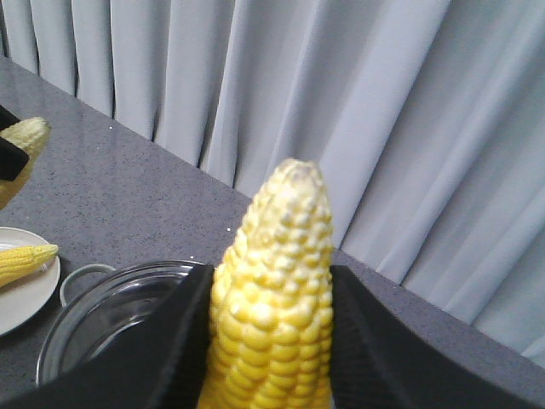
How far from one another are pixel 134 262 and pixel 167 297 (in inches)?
23.53

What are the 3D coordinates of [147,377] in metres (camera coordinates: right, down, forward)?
(-0.020, 0.030, 0.069)

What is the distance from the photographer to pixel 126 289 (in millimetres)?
491

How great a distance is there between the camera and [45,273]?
0.599m

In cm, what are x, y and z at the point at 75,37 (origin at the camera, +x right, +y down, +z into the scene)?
(-40.6, -31.9, 88.1)

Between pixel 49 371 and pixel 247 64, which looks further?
pixel 247 64

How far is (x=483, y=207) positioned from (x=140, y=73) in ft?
2.153

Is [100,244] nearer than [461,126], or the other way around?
[461,126]

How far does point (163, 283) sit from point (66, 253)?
0.744 feet

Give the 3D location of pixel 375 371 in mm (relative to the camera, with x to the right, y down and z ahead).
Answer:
(18, 31, 73)

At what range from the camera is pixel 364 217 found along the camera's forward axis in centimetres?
72.7

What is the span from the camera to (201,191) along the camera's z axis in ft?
2.684

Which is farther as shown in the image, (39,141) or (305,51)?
(305,51)

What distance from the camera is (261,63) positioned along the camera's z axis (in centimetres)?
69.3

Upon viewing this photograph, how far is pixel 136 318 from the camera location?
51.4cm

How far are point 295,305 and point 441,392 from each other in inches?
1.56

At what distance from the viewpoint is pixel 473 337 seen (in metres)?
0.677

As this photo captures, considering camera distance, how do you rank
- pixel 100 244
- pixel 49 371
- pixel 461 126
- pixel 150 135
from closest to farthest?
pixel 49 371 → pixel 461 126 → pixel 100 244 → pixel 150 135

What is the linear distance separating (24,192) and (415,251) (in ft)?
2.156

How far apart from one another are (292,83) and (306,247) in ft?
1.890

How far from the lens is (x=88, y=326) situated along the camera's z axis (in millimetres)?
461

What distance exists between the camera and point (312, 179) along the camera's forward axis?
106 millimetres

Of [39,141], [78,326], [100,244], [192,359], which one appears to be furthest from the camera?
[100,244]
